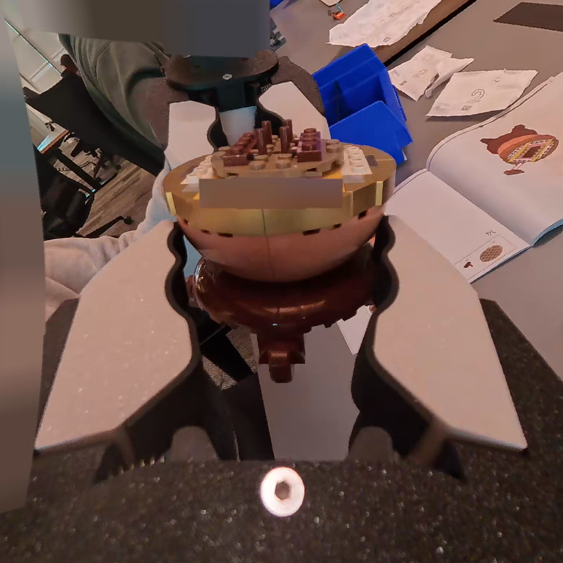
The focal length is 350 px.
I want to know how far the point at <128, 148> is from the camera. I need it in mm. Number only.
971
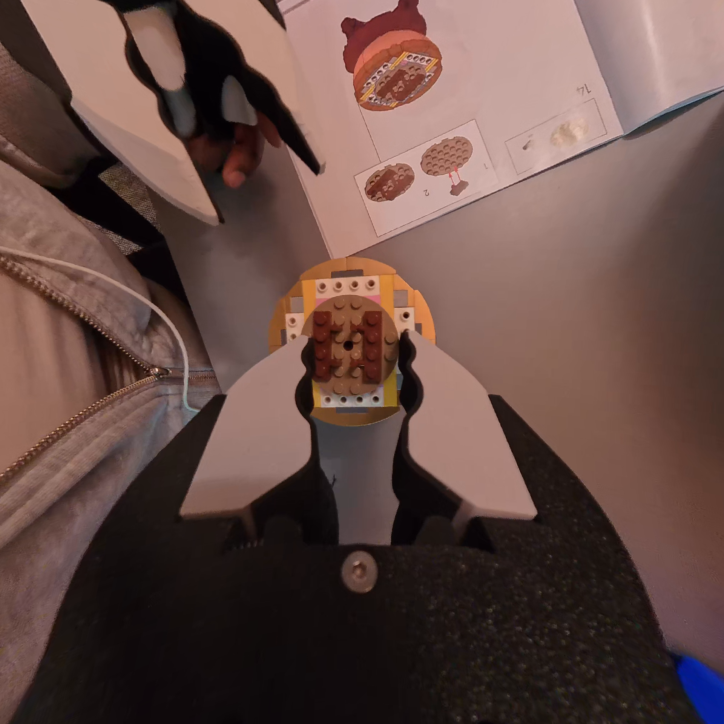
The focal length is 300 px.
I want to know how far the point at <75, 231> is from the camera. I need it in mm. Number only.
179
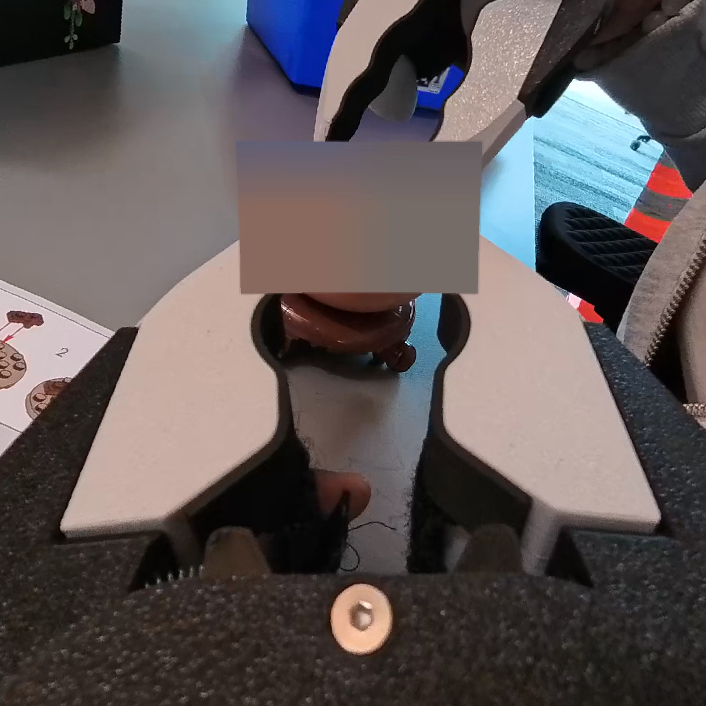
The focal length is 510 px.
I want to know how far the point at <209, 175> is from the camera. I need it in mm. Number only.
293
